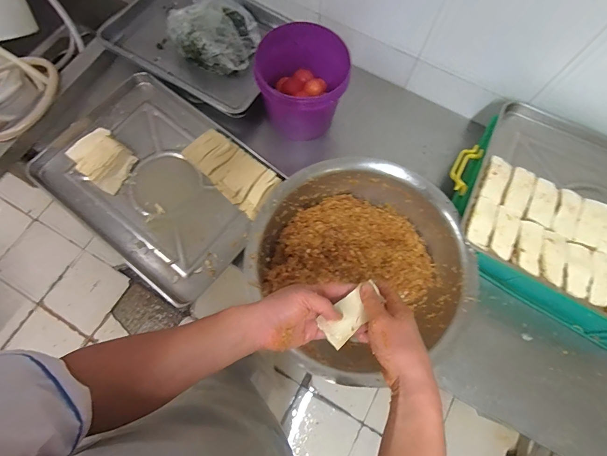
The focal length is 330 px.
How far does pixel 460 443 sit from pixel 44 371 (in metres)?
1.625

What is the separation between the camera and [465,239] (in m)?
0.674

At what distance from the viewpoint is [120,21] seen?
90.1 cm

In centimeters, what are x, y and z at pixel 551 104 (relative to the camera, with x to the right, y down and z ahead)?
(60.0, -29.9, 79.2)

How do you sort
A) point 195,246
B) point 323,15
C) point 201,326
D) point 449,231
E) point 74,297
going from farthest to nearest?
1. point 74,297
2. point 323,15
3. point 195,246
4. point 449,231
5. point 201,326

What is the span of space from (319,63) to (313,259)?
541 mm

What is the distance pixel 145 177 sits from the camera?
85.7 cm

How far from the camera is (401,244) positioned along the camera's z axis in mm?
770

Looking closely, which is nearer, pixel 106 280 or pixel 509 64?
pixel 509 64

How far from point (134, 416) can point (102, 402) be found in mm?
48

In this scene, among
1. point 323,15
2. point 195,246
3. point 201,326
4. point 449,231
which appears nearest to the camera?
point 201,326

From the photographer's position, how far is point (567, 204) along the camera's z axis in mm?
719

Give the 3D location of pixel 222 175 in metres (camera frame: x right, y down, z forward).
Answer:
(-0.209, -0.135, 0.839)

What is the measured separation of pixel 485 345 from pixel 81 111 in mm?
1193

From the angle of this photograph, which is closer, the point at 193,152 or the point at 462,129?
the point at 193,152

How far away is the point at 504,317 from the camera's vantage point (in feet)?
2.586

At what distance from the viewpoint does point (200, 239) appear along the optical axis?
2.658ft

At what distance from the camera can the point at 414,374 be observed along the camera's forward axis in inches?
14.74

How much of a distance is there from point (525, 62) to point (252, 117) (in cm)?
68.1

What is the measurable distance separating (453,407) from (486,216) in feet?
3.834

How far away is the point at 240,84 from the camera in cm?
92.7

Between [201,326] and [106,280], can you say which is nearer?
[201,326]

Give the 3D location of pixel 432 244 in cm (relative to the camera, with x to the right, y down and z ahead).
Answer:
(30.9, 4.0, 78.2)
